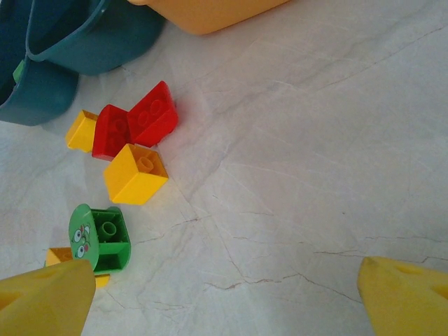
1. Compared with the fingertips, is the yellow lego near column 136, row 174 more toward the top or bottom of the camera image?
top
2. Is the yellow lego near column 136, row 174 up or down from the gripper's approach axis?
down
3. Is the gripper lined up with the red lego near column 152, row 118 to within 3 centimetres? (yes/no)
no
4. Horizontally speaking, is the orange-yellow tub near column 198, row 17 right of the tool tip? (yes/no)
no
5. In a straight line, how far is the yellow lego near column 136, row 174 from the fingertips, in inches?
5.3 inches
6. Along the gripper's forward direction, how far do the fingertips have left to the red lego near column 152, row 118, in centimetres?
14.8 centimetres
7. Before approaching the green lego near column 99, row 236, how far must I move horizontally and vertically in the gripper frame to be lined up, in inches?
left: 4.1 inches; down: 3.2 inches
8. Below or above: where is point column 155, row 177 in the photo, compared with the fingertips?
above
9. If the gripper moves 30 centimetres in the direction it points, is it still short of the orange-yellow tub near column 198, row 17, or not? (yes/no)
no
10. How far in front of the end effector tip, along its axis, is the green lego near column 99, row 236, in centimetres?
11.4 centimetres
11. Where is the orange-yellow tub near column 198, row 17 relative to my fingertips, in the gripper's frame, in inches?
left: 0.7 inches; up: 3.3 inches; forward: 6.4 inches
